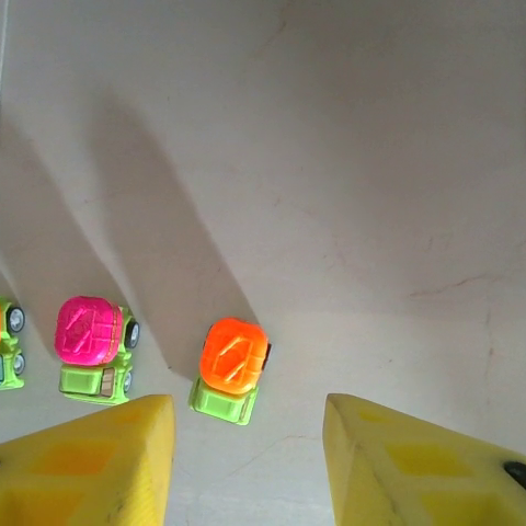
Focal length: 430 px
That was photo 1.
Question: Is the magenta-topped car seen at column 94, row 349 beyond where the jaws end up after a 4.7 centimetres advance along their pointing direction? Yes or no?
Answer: yes

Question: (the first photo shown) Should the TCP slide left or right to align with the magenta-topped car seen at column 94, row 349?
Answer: left

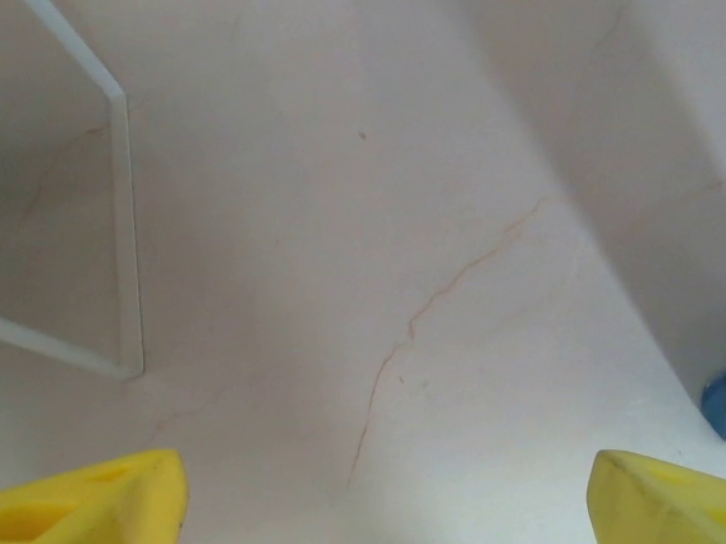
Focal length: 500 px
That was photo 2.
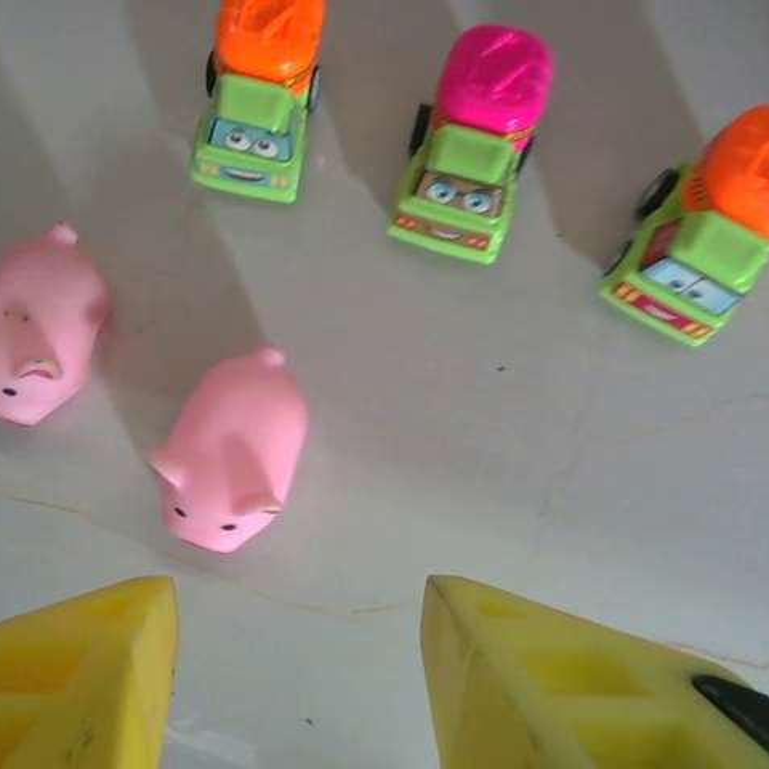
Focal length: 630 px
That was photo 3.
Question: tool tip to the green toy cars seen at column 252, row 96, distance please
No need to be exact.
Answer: about 12 centimetres

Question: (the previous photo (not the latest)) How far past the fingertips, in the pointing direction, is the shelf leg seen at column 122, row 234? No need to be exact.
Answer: about 22 centimetres

